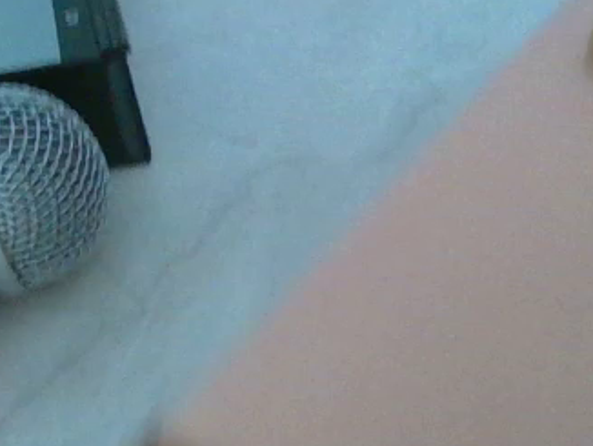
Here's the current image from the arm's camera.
pixel (493, 146) camera range: 2.9 inches.
pixel (493, 146) to pixel (128, 281) dist: 5.3 inches.
depth diff pixel (179, 385) - pixel (581, 275): 4.4 inches.
pixel (228, 86) distance from pixel (592, 39): 7.0 inches.
depth at pixel (228, 86): 9.6 inches.
